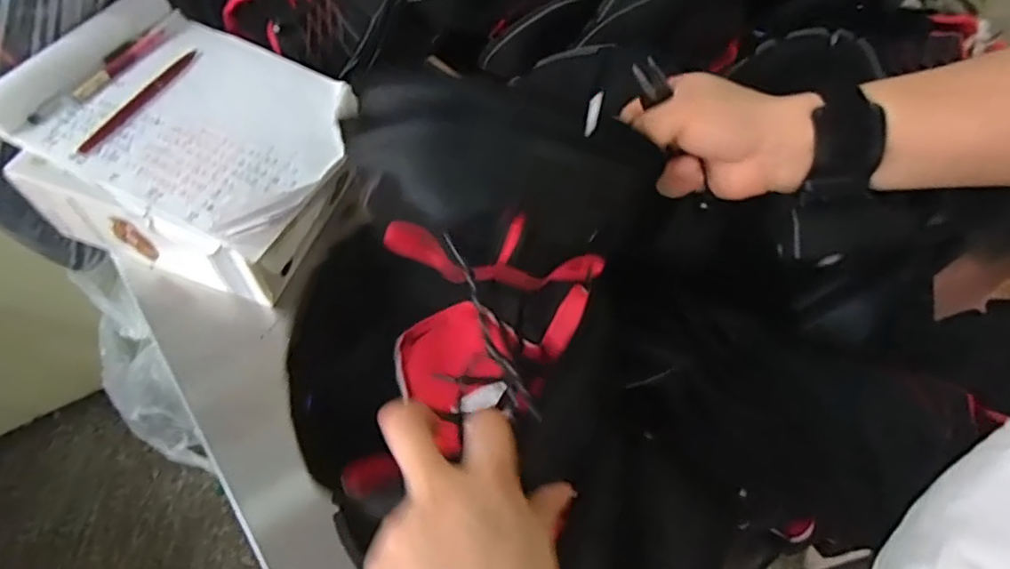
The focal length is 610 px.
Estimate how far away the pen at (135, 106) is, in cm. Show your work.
Opposite edges: (76, 153), (196, 49)
True size parallel to the image plane ≈ 13.9 cm
Size in pixels = sqrt((196 - 76)^2 + (153 - 49)^2) = 159 px
Distance = focal length * true size / size in pixels = 610 * 13.9 / 159 = 53.3 cm
